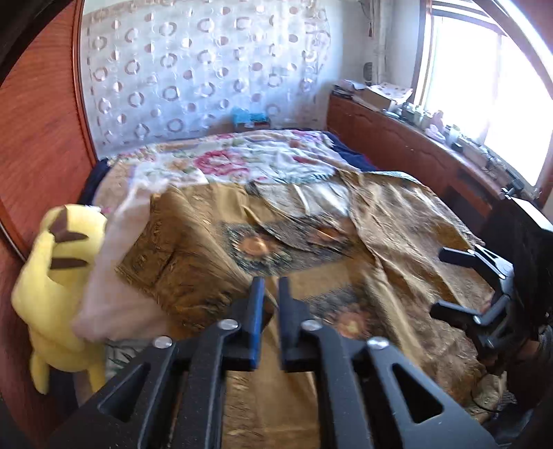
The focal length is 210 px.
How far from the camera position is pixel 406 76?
4.021 feet

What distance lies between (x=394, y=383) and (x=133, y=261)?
0.817ft

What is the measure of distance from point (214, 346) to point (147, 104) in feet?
6.564

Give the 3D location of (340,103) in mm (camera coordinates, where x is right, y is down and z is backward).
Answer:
(681, -1262, -1736)

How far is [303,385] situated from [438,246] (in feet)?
1.050

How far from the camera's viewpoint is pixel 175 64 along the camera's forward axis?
1196mm

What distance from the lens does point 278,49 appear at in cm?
135.4

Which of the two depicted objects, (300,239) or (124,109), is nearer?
(300,239)

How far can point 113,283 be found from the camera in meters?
0.186

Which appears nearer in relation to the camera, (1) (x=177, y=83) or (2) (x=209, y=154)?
(2) (x=209, y=154)

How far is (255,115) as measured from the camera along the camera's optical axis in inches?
67.55

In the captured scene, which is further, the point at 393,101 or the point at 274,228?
the point at 393,101

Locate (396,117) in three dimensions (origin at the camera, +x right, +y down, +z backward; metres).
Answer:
(1.023, -0.938, -1.332)

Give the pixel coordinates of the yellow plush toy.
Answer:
[52,276]

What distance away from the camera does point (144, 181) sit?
30.77 inches

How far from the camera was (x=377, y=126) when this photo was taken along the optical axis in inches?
56.91

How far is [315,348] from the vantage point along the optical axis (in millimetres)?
67

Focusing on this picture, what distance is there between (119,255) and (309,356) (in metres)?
0.245
